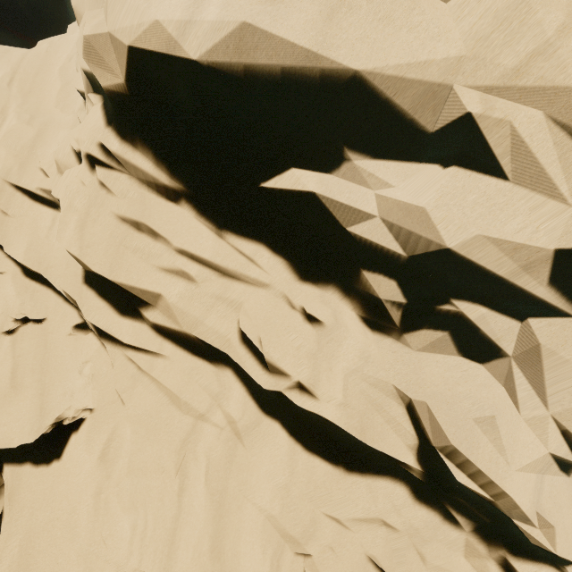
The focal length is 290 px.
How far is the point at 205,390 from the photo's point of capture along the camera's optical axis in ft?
24.1

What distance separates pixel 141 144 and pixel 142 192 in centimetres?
98

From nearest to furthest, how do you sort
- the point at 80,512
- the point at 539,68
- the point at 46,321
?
the point at 539,68, the point at 80,512, the point at 46,321

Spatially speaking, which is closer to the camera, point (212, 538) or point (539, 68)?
point (539, 68)

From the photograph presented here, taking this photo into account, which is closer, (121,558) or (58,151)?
(121,558)

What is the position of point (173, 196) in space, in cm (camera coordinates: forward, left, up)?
(617, 242, 194)

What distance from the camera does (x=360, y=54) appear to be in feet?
11.8

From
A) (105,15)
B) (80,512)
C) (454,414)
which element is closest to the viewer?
(454,414)

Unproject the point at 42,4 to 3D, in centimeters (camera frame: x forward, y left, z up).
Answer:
(2897, 2467, 2856)

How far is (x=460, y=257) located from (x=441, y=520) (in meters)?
5.96

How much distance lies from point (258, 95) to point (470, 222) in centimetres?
345

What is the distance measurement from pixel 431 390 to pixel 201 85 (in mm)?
6244

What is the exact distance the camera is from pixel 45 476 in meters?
7.75

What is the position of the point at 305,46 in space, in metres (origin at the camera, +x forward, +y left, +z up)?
(3.62, -0.24, 3.02)

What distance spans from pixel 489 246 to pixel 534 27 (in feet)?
8.10

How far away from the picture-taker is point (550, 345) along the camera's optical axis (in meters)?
4.09

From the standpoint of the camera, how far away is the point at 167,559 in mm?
6730

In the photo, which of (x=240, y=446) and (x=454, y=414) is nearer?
(x=454, y=414)

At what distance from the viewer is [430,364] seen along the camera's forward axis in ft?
16.9

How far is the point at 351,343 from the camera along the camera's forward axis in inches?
219

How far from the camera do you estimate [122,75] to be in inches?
195

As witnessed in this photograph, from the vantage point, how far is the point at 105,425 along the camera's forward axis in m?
7.72

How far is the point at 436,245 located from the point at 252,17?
381cm
